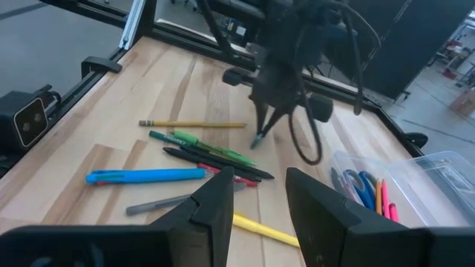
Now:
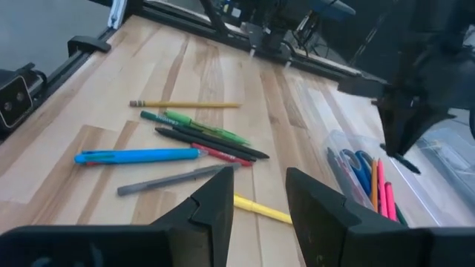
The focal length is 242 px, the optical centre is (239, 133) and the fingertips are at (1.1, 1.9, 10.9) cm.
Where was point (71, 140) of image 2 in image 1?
[83, 159]
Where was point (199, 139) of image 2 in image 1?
[205, 159]
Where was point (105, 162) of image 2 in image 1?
[115, 181]
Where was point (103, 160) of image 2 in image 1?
[113, 180]
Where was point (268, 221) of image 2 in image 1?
[273, 243]
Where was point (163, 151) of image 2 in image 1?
[171, 171]
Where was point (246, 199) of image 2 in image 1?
[251, 220]
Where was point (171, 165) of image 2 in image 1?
[178, 185]
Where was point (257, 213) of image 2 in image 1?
[262, 234]
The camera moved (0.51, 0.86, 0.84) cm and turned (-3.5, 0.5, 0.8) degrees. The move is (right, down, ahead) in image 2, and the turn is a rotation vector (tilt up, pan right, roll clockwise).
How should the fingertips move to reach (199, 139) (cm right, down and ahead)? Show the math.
Match in image 1: (205, 159)
Lens distortion: small
With the camera's turn undone = (205, 159) rotated by (3.5, -0.5, -0.8) degrees = (203, 145)
Disparity in y = 145 − 139 = 6 px, too small to triangulate
Depth by eye ≈ 33.2 cm
Right of the camera = (x − centre x) × depth / focal length = (199 − 239) × 33.2 / 242 = -5.5 cm
Down from the camera = (y − centre y) × depth / focal length = (139 − 133) × 33.2 / 242 = 0.8 cm
Offset = (right, down, depth) − fingertips = (-5.5, 0.8, 33.2) − (1.1, 1.9, 10.9) = (-6.6, -1.1, 22.3) cm
Would the fingertips close on that exact spot? no
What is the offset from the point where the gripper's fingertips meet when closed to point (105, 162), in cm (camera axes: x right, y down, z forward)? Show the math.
Match in image 1: (115, 181)
Lens distortion: small
With the camera's turn undone = (115, 181) rotated by (3.5, -0.5, -0.8) degrees = (114, 168)
Disparity in x = 114 − 105 = 9 px, too small to triangulate
Depth by eye ≈ 25.7 cm
Right of the camera = (x − centre x) × depth / focal length = (105 − 239) × 25.7 / 242 = -14.2 cm
Down from the camera = (y − centre y) × depth / focal length = (162 − 133) × 25.7 / 242 = 3.1 cm
Offset = (right, down, depth) − fingertips = (-14.2, 3.1, 25.7) − (1.1, 1.9, 10.9) = (-15.3, 1.2, 14.8) cm
Would the fingertips close on that exact spot? no
